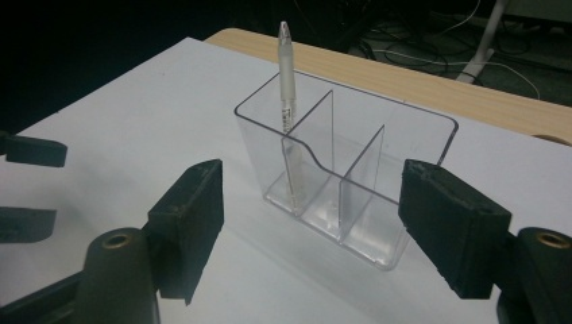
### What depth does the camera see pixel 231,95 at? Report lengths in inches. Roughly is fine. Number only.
15

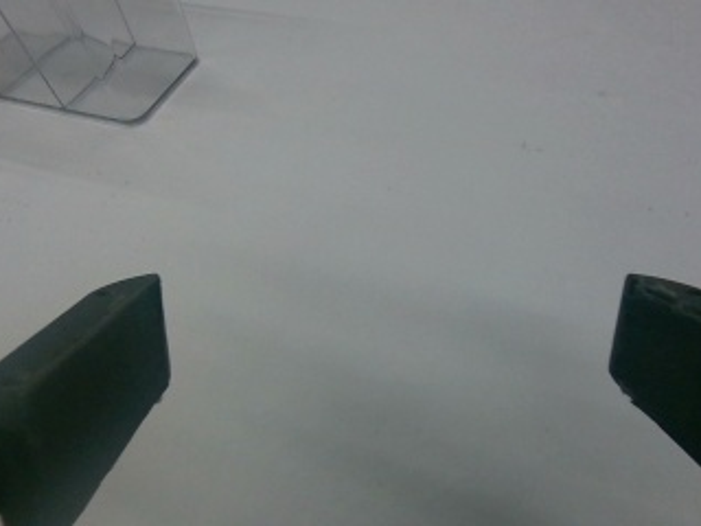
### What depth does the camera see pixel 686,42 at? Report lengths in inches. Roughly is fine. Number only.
9

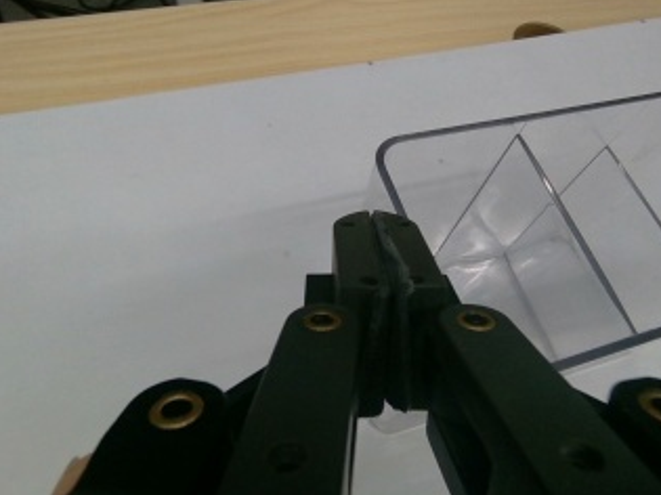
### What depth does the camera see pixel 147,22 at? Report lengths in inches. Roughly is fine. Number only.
12

